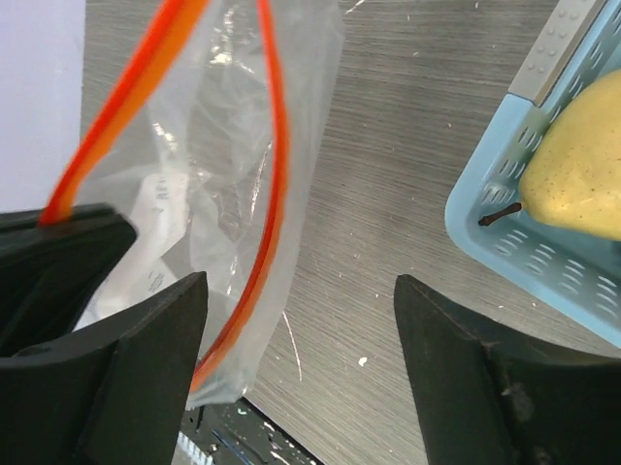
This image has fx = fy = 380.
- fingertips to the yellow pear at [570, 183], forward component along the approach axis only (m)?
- 0.033 metres
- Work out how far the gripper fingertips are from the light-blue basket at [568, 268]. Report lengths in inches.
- 5.3 inches
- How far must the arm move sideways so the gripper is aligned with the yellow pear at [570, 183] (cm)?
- 11.0 centimetres right
